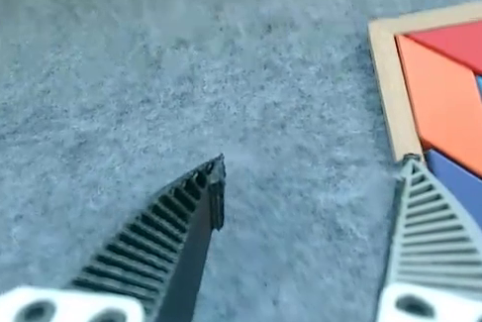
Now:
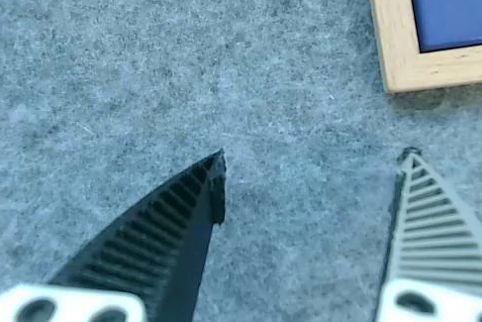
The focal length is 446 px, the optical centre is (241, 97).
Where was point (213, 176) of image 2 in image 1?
on the gripper
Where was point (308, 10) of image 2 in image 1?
[360, 237]
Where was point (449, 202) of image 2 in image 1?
on the gripper
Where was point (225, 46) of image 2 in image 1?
[290, 262]
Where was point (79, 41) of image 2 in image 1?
hidden
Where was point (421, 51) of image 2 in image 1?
hidden
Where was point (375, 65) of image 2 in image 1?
hidden
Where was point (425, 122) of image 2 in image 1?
out of view
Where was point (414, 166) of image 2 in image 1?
on the gripper
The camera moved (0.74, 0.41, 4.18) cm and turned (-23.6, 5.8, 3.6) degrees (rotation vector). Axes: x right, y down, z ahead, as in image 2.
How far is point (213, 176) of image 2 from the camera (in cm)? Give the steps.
Match in image 1: it moves with the camera, so can't triangulate
Estimated depth ≈ 11.3 cm
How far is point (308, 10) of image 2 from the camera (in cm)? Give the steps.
Match in image 1: (360, 237)
Lens distortion: small
Corrected for the turn = (360, 237) rotated by (23.6, -5.8, -3.6) degrees = (311, 42)
Disparity in y = 42 − 10 = 32 px
Pixels from centre = 42 − 97 = -55 px
Depth = (focal length × move down − pixels from centre × move ahead) / disparity = (446 × 0.41 − (-55) × 4.18) / 32 = (182.86 − (-229.9)) / 32 = 412.76 / 32 = 12.9 cm
